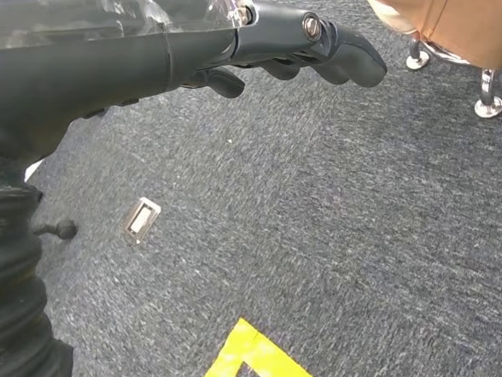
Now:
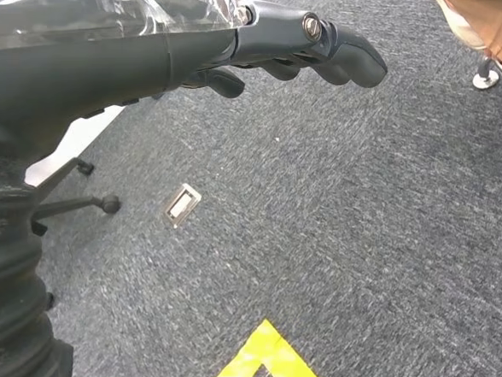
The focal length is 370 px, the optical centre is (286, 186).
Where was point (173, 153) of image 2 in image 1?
[126, 168]
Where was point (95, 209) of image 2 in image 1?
[50, 238]
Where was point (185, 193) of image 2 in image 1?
[144, 207]
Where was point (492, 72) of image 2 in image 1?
[422, 53]
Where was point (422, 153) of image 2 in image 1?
[369, 136]
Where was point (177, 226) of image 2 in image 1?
[139, 241]
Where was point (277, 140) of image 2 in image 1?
[230, 142]
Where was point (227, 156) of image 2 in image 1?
[182, 164]
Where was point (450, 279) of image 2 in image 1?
[408, 250]
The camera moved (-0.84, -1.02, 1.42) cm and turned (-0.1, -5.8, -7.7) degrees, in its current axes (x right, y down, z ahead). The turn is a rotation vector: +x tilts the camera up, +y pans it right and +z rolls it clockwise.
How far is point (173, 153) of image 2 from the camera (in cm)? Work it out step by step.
Same point in image 1: (126, 168)
Lens distortion: small
With the camera's turn undone = (126, 168) rotated by (0.1, 5.8, 7.7) degrees = (172, 150)
Disparity in y = 150 - 153 = -3 px, too small to triangulate
Estimated depth: about 117.2 cm
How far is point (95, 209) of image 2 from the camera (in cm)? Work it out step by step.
Same point in image 1: (50, 238)
Lens distortion: small
With the camera's turn undone = (50, 238) rotated by (0.1, 5.8, 7.7) degrees = (95, 207)
Disparity in y = 207 - 209 = -2 px, too small to triangulate
Estimated depth: about 125.7 cm
